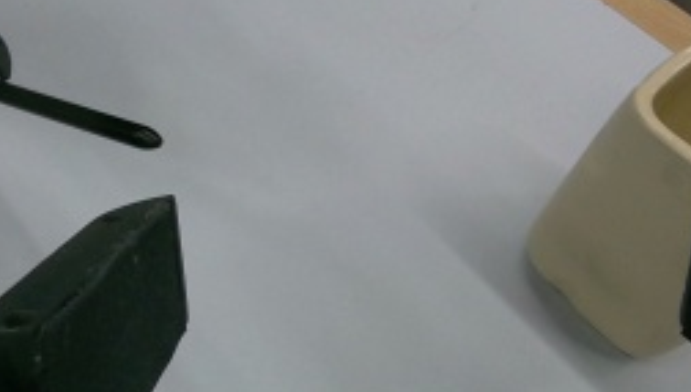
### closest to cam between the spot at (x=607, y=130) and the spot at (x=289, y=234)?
the spot at (x=607, y=130)

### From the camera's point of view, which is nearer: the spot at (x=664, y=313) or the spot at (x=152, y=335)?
the spot at (x=152, y=335)

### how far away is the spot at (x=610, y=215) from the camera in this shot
roughly 8.7 inches

